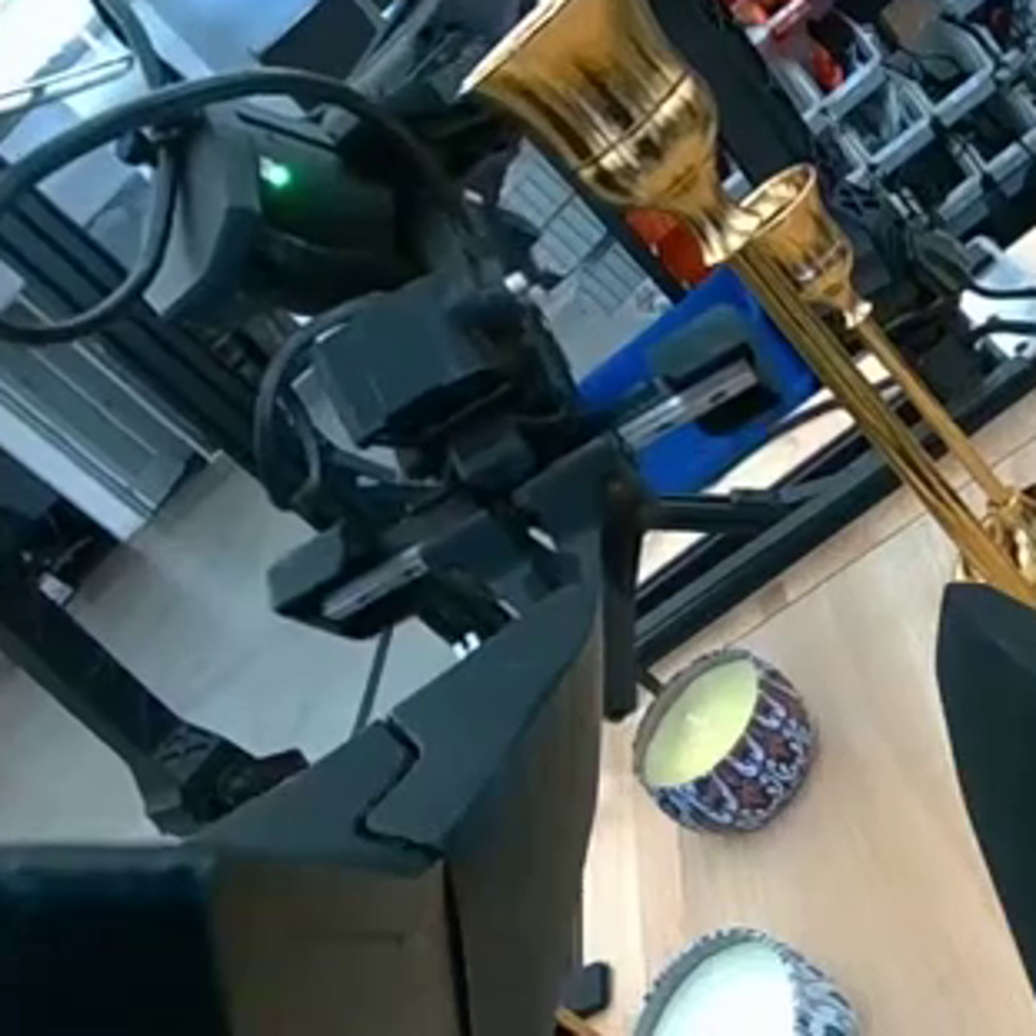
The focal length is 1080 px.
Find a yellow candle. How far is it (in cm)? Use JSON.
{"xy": [701, 731], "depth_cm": 37.0}
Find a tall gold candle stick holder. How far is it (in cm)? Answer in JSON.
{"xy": [587, 74], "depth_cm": 15.0}
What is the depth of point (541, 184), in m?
2.738
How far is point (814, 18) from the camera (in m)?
2.175
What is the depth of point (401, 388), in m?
0.310
